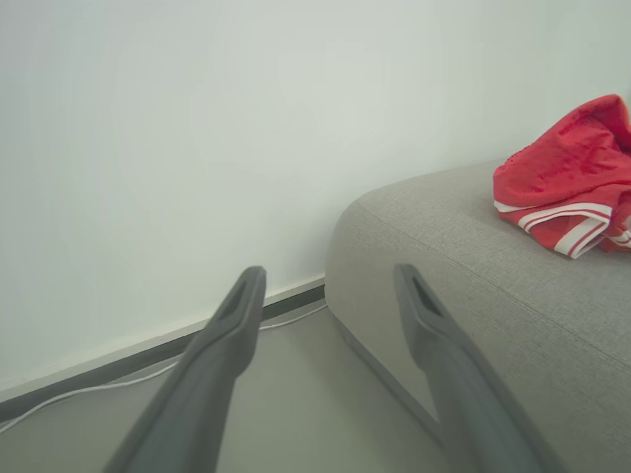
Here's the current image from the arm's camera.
(1) Need the closer of the clothing at (599, 171) and the point at (568, 67) to the camera.
Solution: the clothing at (599, 171)
(2) what depth is the point at (142, 112) at
Solution: 46.5 cm
(3) How far does the camera sit from the point at (551, 211)?
Solution: 35.0 cm
(4) What's the distance from my viewpoint to the point at (242, 300)?
Solution: 8.9 cm
(5) The point at (170, 149) and the point at (444, 40): how much farther off is the second one?
Solution: 15.3 cm
